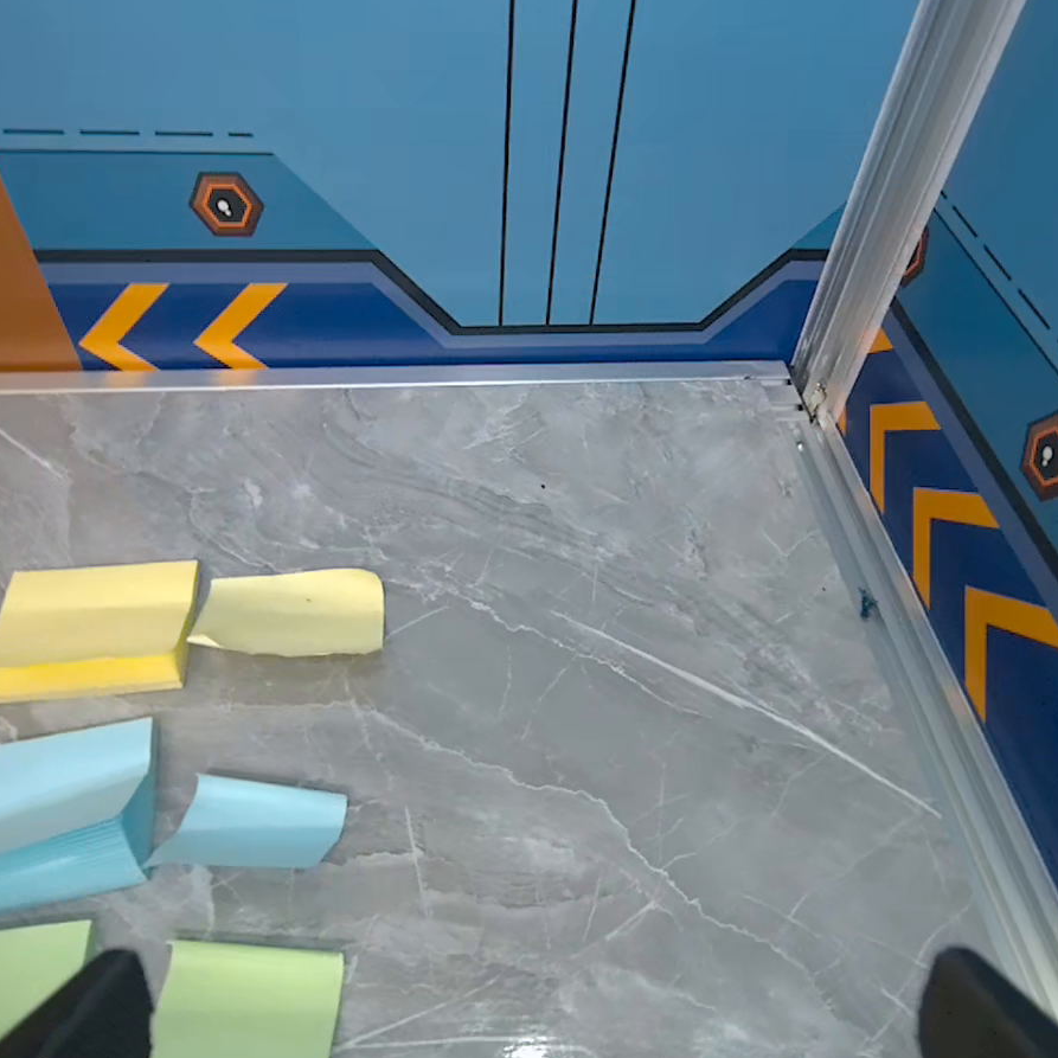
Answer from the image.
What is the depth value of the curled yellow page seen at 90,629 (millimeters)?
Somewhere near 440 mm.
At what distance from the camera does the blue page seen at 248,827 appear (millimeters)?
The camera is 390 mm from the blue page seen at 248,827.
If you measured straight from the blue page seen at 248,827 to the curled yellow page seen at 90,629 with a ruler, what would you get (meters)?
Close to 0.144 m.
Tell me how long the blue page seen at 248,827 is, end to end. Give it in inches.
It's 3.1 in long.
